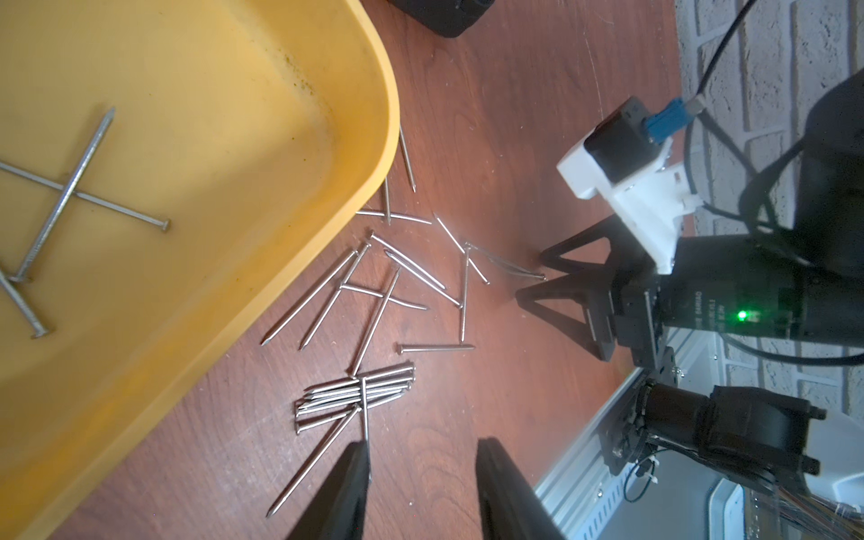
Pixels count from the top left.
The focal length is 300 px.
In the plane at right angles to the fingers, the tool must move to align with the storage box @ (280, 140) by 8 centimetres to the left and 8 centimetres up.
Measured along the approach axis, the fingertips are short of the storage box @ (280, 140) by 12 centimetres.
